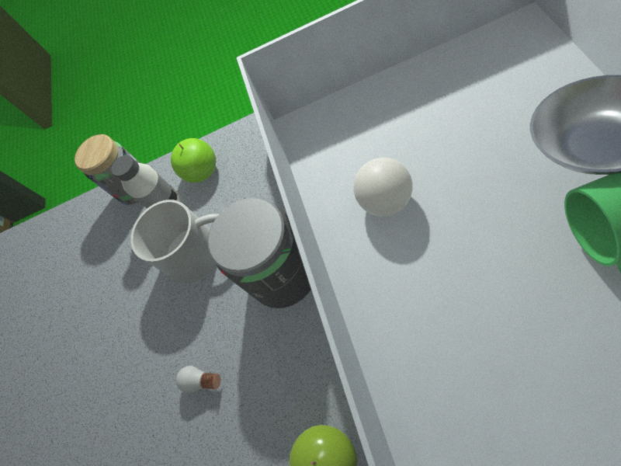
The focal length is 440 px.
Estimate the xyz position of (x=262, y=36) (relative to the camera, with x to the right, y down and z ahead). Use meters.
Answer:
(-0.192, -0.790, 1.773)

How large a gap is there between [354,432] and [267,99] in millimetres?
430

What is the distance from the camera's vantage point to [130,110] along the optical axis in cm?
180.7

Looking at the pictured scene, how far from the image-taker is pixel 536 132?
1.411 ft

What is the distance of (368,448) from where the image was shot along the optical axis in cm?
31.7

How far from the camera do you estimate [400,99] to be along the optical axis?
592 millimetres

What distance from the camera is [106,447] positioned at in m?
0.50

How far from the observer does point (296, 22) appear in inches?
68.98

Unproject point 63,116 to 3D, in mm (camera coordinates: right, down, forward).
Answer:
(-1079, -510, 1919)

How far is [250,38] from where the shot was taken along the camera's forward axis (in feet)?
5.87

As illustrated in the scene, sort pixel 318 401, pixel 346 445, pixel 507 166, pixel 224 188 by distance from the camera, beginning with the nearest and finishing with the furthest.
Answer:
pixel 346 445
pixel 318 401
pixel 507 166
pixel 224 188

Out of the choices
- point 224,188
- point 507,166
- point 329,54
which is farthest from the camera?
point 224,188

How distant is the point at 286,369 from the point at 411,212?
0.23 meters

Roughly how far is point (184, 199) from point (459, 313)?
397mm

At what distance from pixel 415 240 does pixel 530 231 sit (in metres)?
0.12

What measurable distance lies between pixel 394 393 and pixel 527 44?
18.51 inches

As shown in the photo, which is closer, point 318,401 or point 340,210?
point 318,401

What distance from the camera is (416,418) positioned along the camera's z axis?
0.42 metres

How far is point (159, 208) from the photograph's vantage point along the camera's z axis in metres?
0.54

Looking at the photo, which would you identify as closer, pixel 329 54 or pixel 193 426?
pixel 193 426

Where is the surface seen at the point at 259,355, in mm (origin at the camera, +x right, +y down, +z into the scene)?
(-57, 138, 496)

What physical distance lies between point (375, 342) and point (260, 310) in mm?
141
